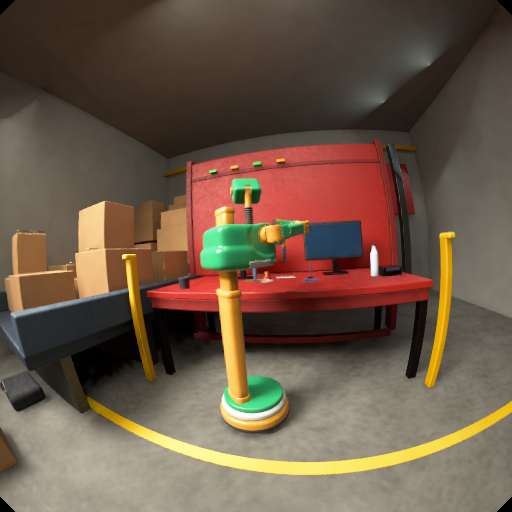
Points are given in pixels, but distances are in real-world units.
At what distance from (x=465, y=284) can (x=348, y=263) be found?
2.489 m

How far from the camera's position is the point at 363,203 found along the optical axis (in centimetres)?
211.9

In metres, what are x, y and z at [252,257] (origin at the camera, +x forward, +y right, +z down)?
(0.930, -0.015, 0.007)

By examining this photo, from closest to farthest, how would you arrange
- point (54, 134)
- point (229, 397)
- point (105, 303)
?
point (229, 397) → point (105, 303) → point (54, 134)

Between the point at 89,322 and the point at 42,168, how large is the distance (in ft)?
8.408

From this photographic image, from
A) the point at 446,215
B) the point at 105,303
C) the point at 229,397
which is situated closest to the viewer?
the point at 229,397

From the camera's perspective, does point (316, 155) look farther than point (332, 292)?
Yes

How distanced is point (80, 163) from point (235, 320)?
3.509m

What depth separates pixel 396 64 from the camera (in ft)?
5.394

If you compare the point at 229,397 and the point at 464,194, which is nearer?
the point at 229,397

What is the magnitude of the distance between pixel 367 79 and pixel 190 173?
3.104m

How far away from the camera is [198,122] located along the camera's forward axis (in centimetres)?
342.3

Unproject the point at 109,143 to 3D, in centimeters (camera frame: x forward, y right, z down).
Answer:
(286.5, -270.8, -207.9)

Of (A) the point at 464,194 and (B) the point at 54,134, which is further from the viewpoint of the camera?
(A) the point at 464,194

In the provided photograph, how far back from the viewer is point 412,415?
74.4 cm

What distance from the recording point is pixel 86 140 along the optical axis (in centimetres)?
234.2

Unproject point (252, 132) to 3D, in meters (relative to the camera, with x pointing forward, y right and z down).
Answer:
(4.019, -0.075, -2.653)

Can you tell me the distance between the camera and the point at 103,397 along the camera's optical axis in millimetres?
1047

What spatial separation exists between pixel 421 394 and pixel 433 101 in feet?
14.735

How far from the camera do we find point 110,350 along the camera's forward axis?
1812 mm

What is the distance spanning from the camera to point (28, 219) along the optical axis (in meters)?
1.545

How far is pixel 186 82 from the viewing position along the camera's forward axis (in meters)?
2.271

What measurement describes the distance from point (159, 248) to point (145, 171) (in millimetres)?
2168
